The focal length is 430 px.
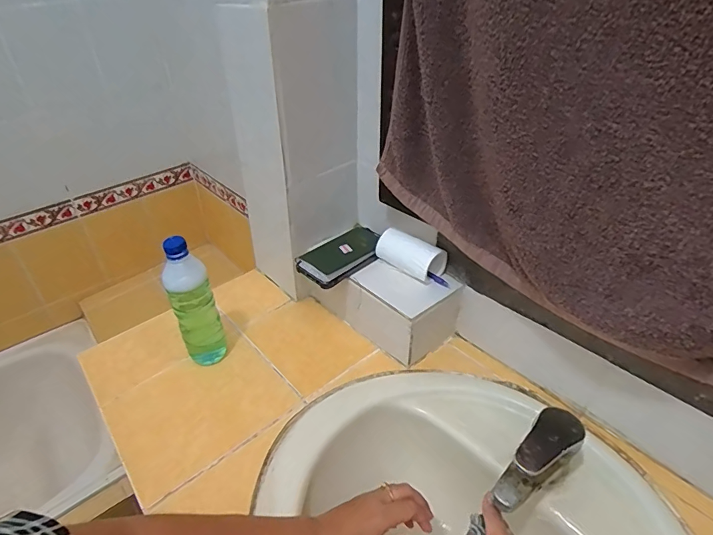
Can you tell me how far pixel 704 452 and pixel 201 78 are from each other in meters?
1.355

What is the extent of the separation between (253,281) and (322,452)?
15.77 inches

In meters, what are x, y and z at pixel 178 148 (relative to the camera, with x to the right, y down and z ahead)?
(-0.631, -0.421, 1.445)

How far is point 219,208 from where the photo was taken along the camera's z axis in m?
1.566

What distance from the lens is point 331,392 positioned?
657mm

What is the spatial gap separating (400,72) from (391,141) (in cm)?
8.7

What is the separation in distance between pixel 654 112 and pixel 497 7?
0.165 meters

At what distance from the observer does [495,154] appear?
0.486 meters

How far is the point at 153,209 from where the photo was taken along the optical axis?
4.837ft

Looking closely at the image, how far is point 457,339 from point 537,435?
25.2 cm

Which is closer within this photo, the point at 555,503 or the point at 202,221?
the point at 555,503

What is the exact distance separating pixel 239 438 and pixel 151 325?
310 mm

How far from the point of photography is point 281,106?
24.13 inches

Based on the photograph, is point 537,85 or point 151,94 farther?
point 151,94

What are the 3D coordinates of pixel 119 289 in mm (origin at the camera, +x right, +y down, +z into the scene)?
(-896, 84, 1520)

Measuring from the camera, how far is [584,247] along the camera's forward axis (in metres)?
0.461

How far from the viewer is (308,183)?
714 mm

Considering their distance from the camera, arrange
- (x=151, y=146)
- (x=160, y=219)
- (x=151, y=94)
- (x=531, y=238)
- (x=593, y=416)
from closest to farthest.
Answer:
1. (x=531, y=238)
2. (x=593, y=416)
3. (x=151, y=94)
4. (x=151, y=146)
5. (x=160, y=219)

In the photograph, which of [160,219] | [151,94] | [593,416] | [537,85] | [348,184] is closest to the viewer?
[537,85]

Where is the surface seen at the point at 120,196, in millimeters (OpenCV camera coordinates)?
(-827, -247, 1406)

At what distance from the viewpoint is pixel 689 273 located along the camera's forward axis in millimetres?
409

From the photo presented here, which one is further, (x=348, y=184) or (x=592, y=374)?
(x=348, y=184)

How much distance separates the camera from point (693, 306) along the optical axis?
0.409 metres
